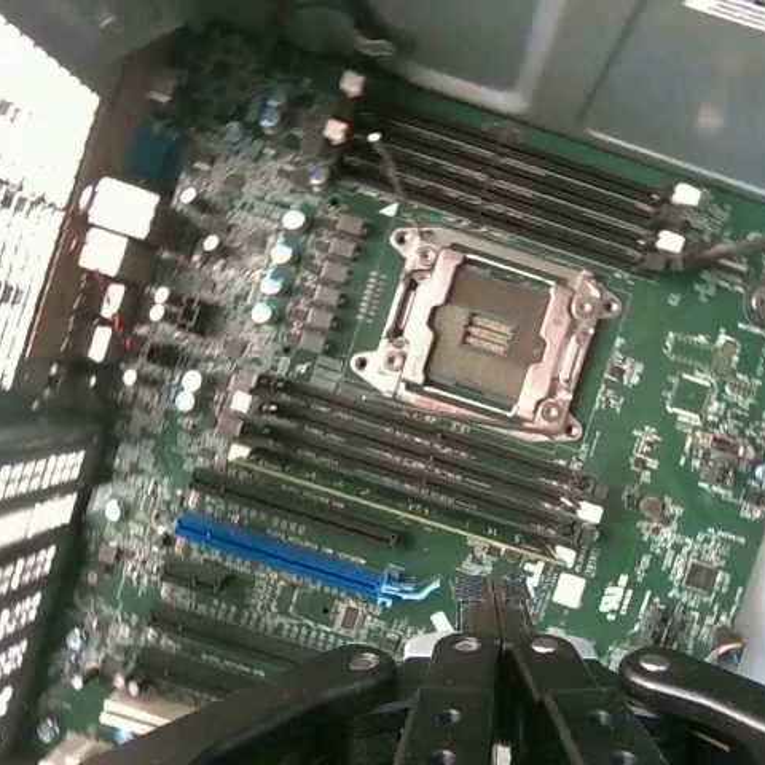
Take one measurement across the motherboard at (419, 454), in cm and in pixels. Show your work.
Actual size ≈ 29.1 cm
Edge pixels: (109, 370), (758, 547)
Apparent size = √((758 − 109)² + (547 − 370)²) = 673 px
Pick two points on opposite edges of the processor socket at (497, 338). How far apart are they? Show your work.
Actual size ≈ 8.4 cm
Edge pixels: (392, 306), (583, 365)
Apparent size = √((583 − 392)² + (365 − 306)²) = 200 px
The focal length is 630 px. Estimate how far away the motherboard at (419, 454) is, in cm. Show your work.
Distance from the camera = focal length × actual size / apparent size = 630 × 29.1 / 673 = 27.2 cm
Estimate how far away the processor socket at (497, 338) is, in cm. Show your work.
Distance from the camera = focal length × actual size / apparent size = 630 × 8.4 / 200 = 26.5 cm
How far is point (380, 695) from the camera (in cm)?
9.1
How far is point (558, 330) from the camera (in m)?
0.265
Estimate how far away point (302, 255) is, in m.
0.268
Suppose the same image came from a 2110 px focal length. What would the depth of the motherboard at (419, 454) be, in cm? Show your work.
Distance from the camera = focal length × actual size / apparent size = 2110 × 29.1 / 673 = 91.2 cm
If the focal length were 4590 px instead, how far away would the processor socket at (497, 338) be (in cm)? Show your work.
Distance from the camera = focal length × actual size / apparent size = 4590 × 8.4 / 200 = 192.8 cm
